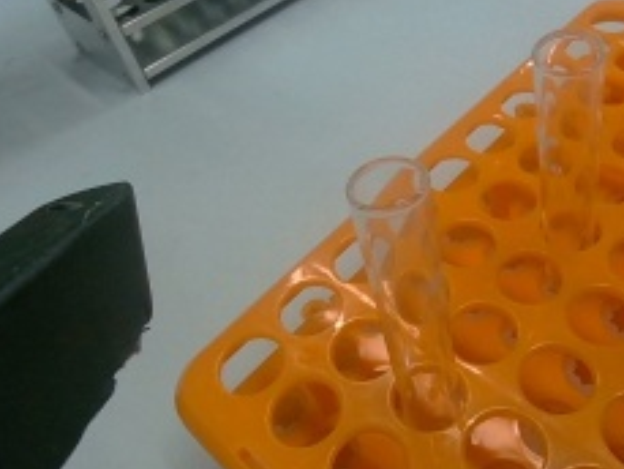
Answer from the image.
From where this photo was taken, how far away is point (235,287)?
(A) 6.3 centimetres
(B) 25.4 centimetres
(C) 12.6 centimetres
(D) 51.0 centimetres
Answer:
B
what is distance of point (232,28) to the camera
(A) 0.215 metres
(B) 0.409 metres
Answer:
B
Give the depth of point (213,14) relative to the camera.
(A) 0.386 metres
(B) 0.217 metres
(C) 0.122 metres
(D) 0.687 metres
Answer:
A
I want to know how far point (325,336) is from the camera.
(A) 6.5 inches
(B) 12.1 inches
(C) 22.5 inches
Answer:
A
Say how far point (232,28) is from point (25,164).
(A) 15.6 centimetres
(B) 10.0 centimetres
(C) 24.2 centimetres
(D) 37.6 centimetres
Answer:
A
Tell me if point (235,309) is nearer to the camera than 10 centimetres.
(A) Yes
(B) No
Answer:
B
